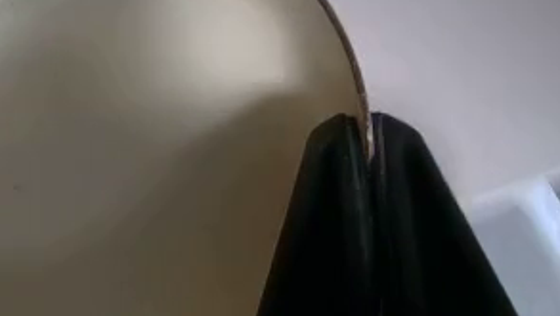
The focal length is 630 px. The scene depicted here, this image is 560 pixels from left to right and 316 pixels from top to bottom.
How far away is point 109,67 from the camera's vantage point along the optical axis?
0.15m

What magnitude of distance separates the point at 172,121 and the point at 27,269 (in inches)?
1.90

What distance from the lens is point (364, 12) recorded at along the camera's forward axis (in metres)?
0.15

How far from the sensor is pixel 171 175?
14.7cm

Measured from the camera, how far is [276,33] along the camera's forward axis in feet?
0.44

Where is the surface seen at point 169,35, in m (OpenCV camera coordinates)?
(-0.025, -0.028, 0.146)

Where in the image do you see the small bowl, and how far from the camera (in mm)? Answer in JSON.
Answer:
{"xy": [35, 171], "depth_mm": 153}

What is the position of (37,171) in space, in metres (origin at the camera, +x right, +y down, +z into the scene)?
(-0.057, 0.003, 0.152)

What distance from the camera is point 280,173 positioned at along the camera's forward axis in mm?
138

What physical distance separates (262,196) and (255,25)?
37mm

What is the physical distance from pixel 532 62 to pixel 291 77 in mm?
59

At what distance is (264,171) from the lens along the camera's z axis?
0.14 meters

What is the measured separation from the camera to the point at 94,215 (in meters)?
0.15

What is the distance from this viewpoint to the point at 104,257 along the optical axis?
149 mm

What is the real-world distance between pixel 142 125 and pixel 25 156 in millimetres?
29
